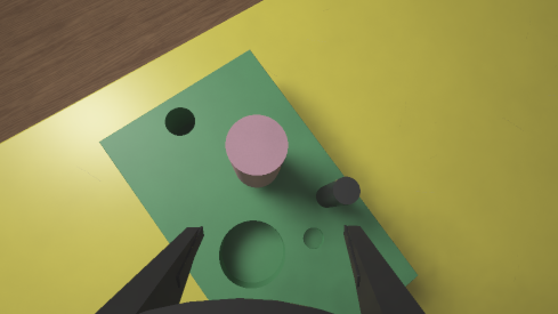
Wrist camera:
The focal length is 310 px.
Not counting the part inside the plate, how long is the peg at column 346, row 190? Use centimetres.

5.2cm.

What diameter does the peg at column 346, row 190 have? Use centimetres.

1.6cm.

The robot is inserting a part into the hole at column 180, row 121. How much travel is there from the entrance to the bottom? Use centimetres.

4.0cm.

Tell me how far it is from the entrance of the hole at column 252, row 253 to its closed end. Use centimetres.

1.9cm.

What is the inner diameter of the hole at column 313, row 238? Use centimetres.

1.5cm.

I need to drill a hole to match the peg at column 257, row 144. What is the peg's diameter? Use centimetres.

3.2cm.

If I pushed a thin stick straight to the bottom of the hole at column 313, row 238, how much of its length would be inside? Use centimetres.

0.5cm.

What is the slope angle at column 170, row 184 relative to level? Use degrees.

0°.

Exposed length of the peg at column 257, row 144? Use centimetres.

6.4cm.

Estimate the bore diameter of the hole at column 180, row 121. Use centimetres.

2.1cm.

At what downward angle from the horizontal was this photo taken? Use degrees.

78°.

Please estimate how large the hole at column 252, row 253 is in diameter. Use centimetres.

4.5cm.

